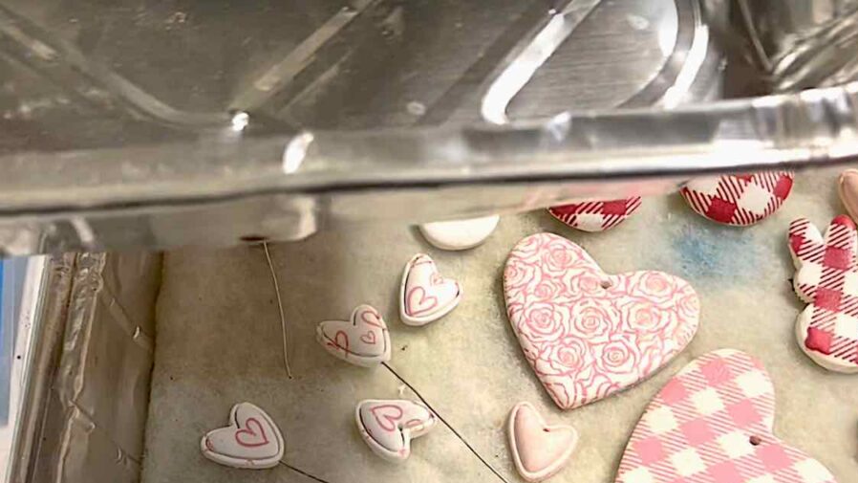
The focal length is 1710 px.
Estimate the physical length of the white clay disc from the picture.

18 millimeters

For the heart-shaped clay piece at (593,319), is its width over 26 millimeters? (Y/N)

Y

Depth of the white clay disc from the viewer?

444 millimeters

